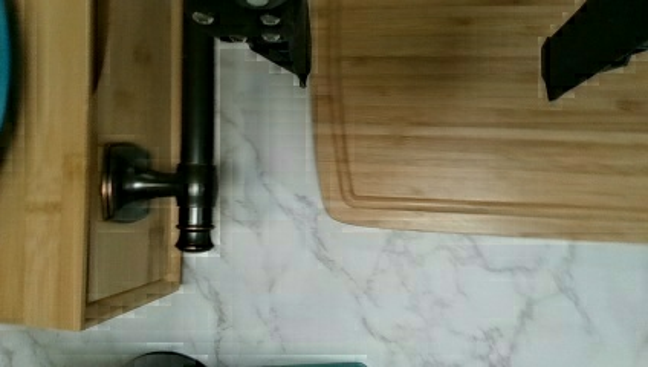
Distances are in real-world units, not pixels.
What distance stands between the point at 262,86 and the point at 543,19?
0.716 ft

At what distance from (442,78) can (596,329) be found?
216 millimetres

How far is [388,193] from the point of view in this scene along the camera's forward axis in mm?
355

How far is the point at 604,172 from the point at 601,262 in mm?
66

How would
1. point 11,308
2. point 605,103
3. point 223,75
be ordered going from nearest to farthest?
point 11,308 → point 605,103 → point 223,75

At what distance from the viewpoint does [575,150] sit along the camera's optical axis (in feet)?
1.11

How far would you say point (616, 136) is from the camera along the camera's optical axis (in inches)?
13.21

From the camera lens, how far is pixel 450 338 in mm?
362

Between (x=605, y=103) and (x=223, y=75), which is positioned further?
(x=223, y=75)

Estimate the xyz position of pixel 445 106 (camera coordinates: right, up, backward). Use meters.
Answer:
(0.085, 0.054, -0.351)

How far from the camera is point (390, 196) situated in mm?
355

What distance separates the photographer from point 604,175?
33.7 centimetres

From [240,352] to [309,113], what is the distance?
0.20m

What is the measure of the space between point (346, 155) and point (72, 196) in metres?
0.18

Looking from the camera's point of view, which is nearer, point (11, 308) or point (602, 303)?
point (11, 308)

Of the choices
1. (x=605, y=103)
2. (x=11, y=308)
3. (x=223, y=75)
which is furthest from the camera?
(x=223, y=75)

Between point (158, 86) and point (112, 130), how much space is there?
67mm

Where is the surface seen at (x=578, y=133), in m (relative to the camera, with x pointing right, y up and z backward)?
(0.177, 0.032, -0.339)

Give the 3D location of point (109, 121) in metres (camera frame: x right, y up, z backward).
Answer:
(-0.137, 0.035, -0.292)

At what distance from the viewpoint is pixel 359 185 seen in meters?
0.36

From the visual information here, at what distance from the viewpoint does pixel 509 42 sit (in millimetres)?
346

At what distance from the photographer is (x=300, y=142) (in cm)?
38.2

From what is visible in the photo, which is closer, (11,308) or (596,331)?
(11,308)
